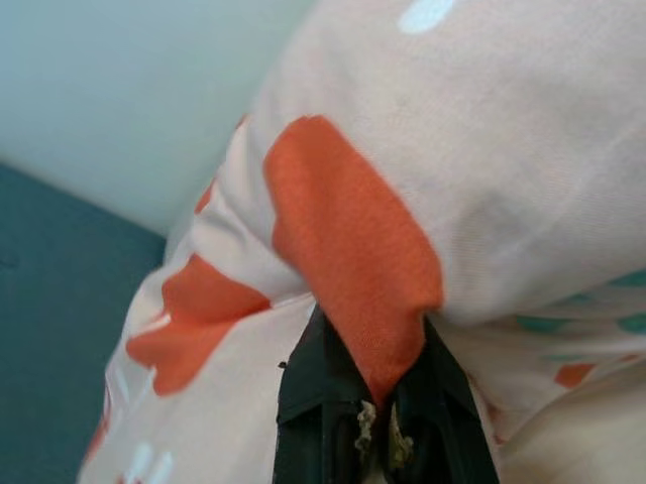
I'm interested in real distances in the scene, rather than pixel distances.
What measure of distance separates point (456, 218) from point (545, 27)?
0.107ft

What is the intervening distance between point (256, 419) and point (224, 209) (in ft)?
0.20

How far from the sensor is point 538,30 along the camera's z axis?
0.07m

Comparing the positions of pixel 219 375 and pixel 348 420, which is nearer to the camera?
pixel 348 420

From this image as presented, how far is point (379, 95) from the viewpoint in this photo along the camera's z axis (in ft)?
0.25

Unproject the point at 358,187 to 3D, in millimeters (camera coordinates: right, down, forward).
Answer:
(6, -8, 69)

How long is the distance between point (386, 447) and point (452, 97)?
59mm

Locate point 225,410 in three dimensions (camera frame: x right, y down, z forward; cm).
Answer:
(-2.7, 4.7, 11.1)

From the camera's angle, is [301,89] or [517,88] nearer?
[517,88]

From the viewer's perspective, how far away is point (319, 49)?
3.72 inches

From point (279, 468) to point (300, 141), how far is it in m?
0.06

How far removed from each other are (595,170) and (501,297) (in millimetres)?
25

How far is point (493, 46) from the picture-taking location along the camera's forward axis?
0.222ft

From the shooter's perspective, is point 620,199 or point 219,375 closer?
point 620,199

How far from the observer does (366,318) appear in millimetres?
66

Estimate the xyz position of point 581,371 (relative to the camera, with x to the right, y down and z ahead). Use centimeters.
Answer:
(6.7, 3.5, 10.7)

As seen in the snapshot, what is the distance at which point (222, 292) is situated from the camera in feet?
0.42

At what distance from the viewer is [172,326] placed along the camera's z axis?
12.5 centimetres

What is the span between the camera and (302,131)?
0.08 metres

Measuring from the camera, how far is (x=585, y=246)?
6.5cm
